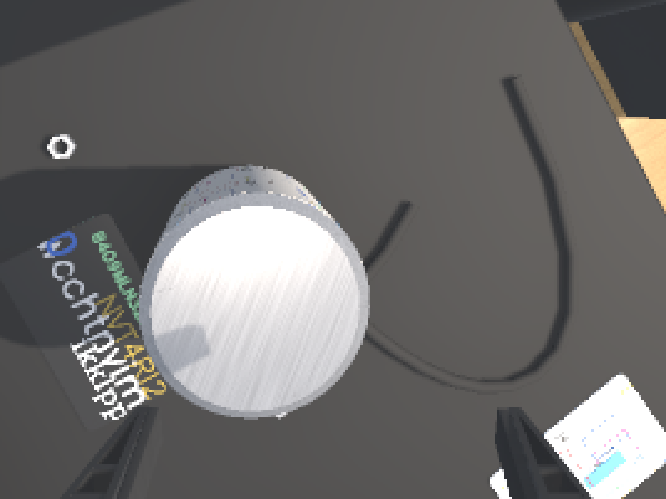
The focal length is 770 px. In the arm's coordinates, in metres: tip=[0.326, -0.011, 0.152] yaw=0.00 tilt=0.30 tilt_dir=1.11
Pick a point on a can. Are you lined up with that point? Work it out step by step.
Can: at (252, 296)
Where the gripper would land: (297, 323)
Offset right in the picture ≈ -0.015 m
Offset up in the picture ≈ 0.009 m
Picture right, in the arm's axes = (cos(yaw), sin(yaw)) = (cos(0.00), sin(0.00)) = (1.000, 0.000)
Picture up, in the arm's axes = (-sin(yaw), cos(yaw)) = (0.000, 1.000)
Move = offset right × picture right + offset up × picture up = -0.015 × (1.000, 0.000) + 0.009 × (0.000, 1.000) = (-0.015, 0.009) m
New position = tip + move = (0.326, -0.011) + (-0.015, 0.009) = (0.311, -0.002) m
Distance to move = √((-0.015)² + 0.009²) = 0.017 m
Lined up (within 0.02 m)? 0.017 < 0.02, so yes
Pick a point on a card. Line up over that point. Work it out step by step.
Card: at (88, 319)
Where the gripper would land: (297, 323)
Offset right in the picture ≈ -0.084 m
Offset up in the picture ≈ -0.028 m
Picture right, in the arm's axes = (cos(yaw), sin(yaw)) = (cos(0.00), sin(0.00)) = (1.000, 0.000)
Picture up, in the arm's axes = (-sin(yaw), cos(yaw)) = (0.000, 1.000)
Move = offset right × picture right + offset up × picture up = -0.084 × (1.000, 0.000) + (-0.028) × (0.000, 1.000) = (-0.084, -0.028) m
New position = tip + move = (0.326, -0.011) + (-0.084, -0.028) = (0.242, -0.039) m
Distance to move = √((-0.084)² + (-0.028)²) = 0.089 m
Lined up before moving (within 0.02 m)? 0.089 ≥ 0.02, so no
